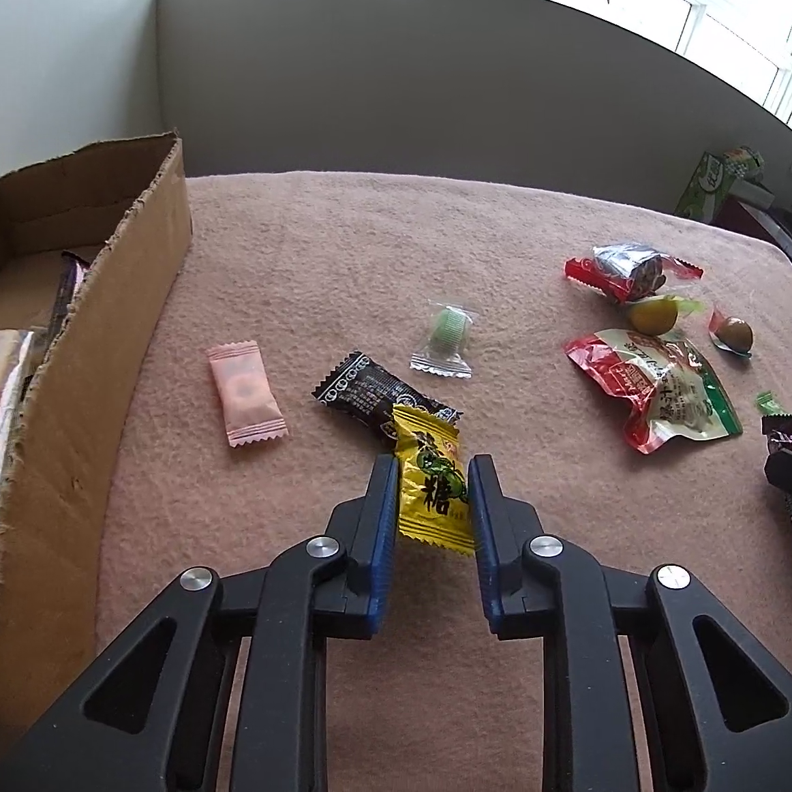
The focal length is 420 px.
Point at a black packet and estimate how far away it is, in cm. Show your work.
Position in the image: (360, 387)
Edges: (371, 429), (400, 380)
Size in the image = √((400 − 371)² + (429 − 380)²) = 57 px
Actual size ≈ 2.2 cm
Depth = focal length × actual size / size in the image = 420 × 2.2 / 57 = 16.2 cm
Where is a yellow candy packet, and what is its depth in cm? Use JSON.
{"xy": [432, 479], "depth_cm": 11.5}
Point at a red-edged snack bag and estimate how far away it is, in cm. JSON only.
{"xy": [674, 393], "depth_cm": 17.6}
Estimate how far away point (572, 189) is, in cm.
78.1
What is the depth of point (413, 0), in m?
0.462
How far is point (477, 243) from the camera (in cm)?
24.3
